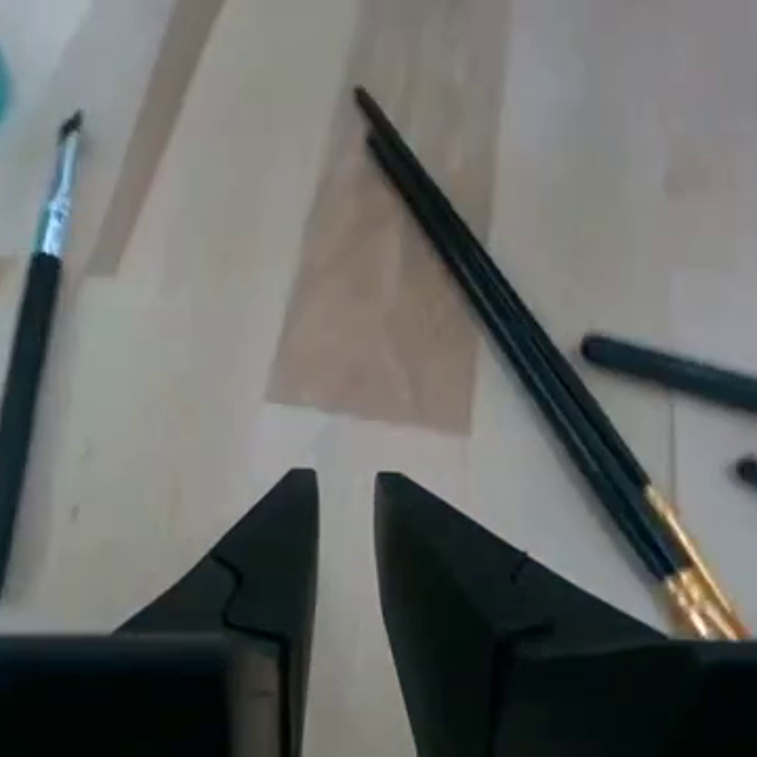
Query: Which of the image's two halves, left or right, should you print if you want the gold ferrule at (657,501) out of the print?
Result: Left
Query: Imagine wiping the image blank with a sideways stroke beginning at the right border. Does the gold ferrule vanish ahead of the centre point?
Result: Yes
